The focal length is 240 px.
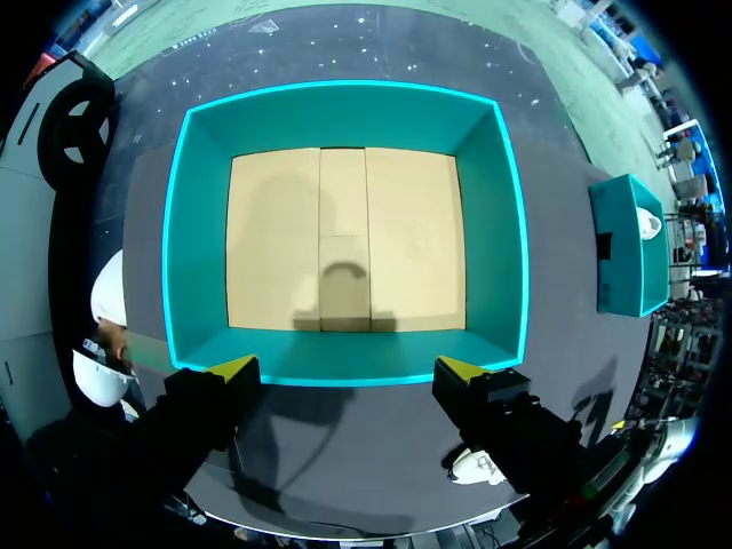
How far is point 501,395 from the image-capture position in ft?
0.198

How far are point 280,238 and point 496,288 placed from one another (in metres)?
0.288

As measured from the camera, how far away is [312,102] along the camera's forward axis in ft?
0.722

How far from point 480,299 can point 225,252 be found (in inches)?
14.48

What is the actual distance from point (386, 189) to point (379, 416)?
34.7 centimetres

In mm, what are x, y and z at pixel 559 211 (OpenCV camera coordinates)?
(400, -124, 342)

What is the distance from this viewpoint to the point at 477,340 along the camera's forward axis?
0.275 meters

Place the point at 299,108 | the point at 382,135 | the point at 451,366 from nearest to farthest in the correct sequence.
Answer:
the point at 451,366 → the point at 299,108 → the point at 382,135

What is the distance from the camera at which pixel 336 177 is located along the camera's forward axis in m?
0.324

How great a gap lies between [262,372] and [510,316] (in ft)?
0.844

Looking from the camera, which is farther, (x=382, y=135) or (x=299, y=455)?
(x=299, y=455)

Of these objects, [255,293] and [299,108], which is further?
[255,293]

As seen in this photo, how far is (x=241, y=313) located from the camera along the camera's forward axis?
324 millimetres

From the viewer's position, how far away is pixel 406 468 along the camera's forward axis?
1.114 ft

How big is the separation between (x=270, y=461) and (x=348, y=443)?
6.42 inches

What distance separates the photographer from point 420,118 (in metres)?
0.249

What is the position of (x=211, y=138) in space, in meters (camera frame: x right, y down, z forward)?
(-0.198, -0.182, 0.246)

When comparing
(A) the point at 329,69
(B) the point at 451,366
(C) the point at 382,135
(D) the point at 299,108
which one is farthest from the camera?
(A) the point at 329,69

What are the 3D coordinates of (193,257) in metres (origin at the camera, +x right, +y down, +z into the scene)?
(-0.195, -0.019, 0.241)

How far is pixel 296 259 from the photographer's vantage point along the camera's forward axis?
325 millimetres

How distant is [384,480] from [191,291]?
46.6 centimetres

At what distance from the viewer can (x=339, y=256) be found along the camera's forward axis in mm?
327
